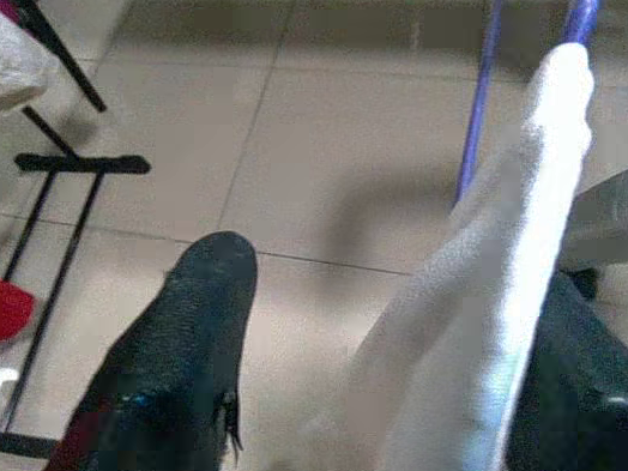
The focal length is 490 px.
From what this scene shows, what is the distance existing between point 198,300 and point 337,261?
0.971 meters

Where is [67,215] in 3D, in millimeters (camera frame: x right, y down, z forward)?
(-590, -49, 1162)

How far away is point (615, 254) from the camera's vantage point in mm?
546

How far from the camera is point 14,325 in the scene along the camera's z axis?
102.3 cm

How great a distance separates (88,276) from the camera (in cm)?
108.7

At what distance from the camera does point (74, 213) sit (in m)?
1.161

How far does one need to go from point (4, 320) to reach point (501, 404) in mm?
1146

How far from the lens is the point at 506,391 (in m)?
0.063

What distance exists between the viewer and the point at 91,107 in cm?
130.5

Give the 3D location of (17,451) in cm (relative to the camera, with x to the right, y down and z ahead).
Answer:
(-57.4, 41.7, 94.9)

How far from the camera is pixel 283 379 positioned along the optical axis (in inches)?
37.81

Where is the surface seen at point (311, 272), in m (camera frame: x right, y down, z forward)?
(-0.006, 0.079, 1.034)

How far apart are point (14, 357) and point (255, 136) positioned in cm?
72.8

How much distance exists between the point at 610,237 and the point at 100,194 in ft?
3.494

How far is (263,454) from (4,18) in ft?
2.967

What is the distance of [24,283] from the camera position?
1.101m

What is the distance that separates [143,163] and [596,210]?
97.5 centimetres

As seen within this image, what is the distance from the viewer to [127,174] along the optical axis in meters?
1.189
